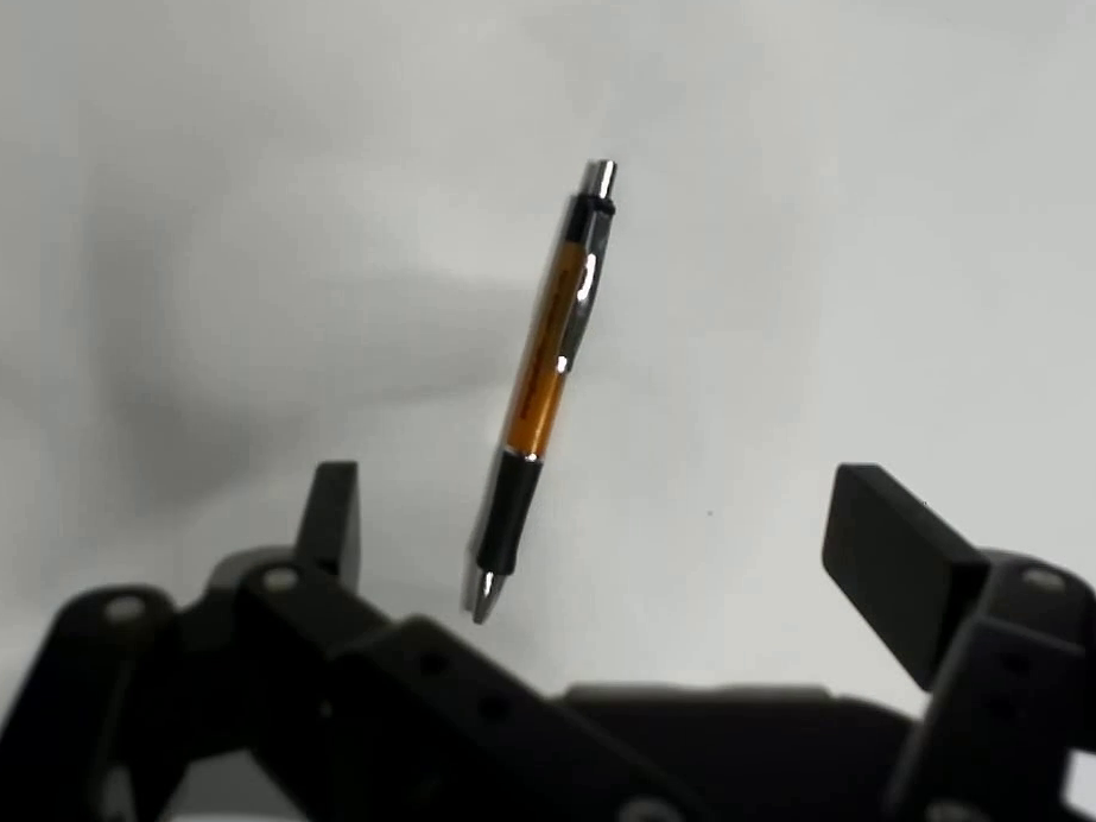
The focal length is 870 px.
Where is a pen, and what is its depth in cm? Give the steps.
Position in the image: (565, 307)
Edges: (472, 615), (609, 161)
Apparent span = √((609 − 472)² + (615 − 161)²) = 474 px
True span ≈ 14.0 cm
Depth = focal length × true span ÷ apparent span = 870 × 14.0 ÷ 474 = 25.7 cm
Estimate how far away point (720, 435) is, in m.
0.276
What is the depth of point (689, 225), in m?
0.258
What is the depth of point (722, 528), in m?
0.284
